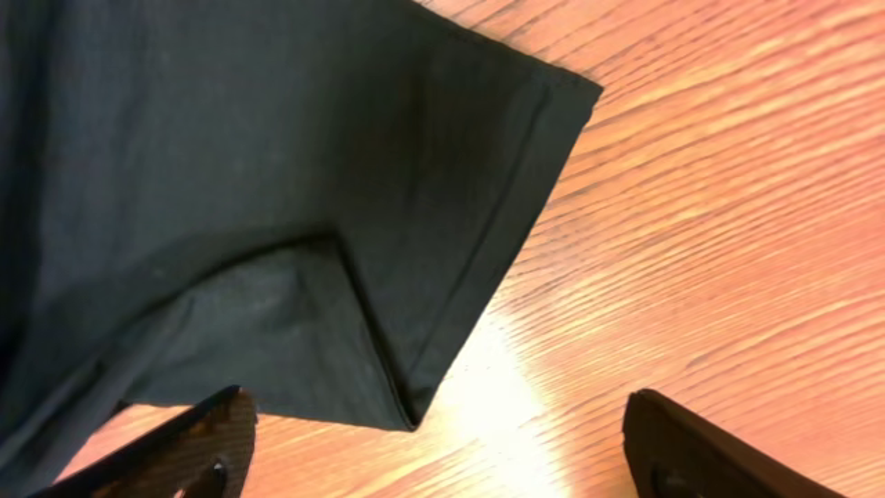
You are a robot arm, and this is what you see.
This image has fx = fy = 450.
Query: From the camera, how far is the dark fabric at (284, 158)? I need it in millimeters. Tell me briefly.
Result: Roughly 210 mm.
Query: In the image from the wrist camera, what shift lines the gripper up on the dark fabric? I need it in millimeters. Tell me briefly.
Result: Move 73 mm left and 22 mm up.
